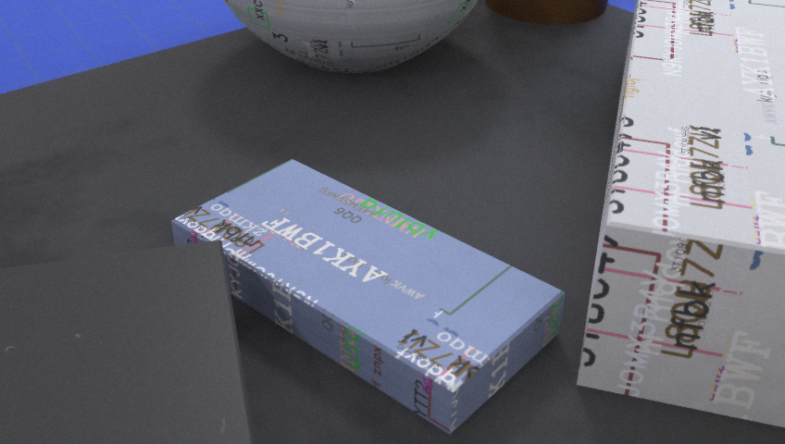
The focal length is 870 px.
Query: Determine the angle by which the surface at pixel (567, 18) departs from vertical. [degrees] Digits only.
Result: 7
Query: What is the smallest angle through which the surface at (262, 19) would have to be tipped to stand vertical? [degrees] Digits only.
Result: 23
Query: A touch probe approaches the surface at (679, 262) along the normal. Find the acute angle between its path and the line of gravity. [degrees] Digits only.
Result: 90
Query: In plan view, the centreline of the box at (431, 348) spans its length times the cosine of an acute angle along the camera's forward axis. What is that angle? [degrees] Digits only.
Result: 50
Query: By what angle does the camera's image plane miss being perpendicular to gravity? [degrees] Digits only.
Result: 56
